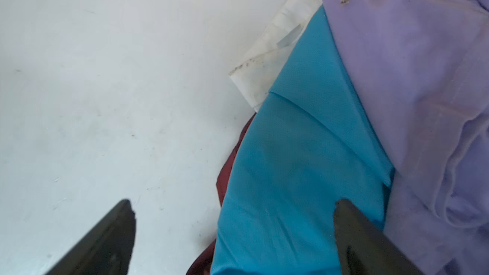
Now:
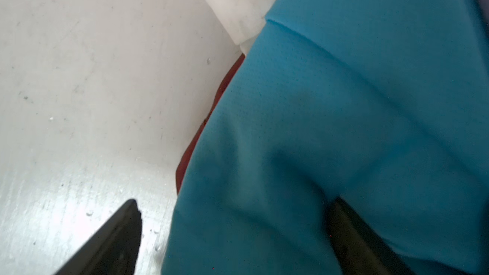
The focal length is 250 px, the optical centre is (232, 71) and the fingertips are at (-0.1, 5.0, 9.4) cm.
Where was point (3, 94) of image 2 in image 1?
[121, 133]
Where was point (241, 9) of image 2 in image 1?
[255, 89]
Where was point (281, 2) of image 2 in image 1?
[276, 84]
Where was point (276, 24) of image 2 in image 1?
[274, 94]
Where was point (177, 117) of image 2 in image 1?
[218, 149]
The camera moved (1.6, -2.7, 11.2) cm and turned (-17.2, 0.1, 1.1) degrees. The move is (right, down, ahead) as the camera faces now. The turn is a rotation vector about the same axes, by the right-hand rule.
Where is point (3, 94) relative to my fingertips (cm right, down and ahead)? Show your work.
In image 1: (121, 133)
Lens distortion: small
Corrected for the turn = (121, 133) rotated by (17.2, -0.1, -1.1) degrees = (124, 59)
Shift in x = 124 - 3 = 121 px
Pixels from centre = 124 - 232 = -108 px
Depth = (focal length * move right - pixels from centre * move ahead) / shift = (250 * 1.6 - (-108) * 11.2) / 121 = (400 - (-1209.6)) / 121 = 1609.6 / 121 = 13.3 cm
Right of the camera = (x - centre x) * depth / focal length = (3 - 232) * 13.3 / 250 = -12.2 cm
Down from the camera = (y - centre y) * depth / focal length = (94 - 71) * 13.3 / 250 = 1.2 cm
From the fingertips = (right, down, depth) - fingertips = (-12.2, 1.2, 13.3) - (-0.1, 5.0, 9.4) = (-12.1, -3.8, 3.9) cm
Between the fingers? no
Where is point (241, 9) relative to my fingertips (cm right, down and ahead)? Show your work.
In image 1: (255, 89)
Lens distortion: small, but non-square pixels can throw off triangulation
Depth ≈ 11.4 cm
Right of the camera ≈ 0.4 cm
Down from the camera ≈ -2.6 cm
From the fingertips = (right, down, depth) - fingertips = (0.4, -2.6, 11.4) - (-0.1, 5.0, 9.4) = (0.5, -7.6, 2.0) cm
Between the fingers? no
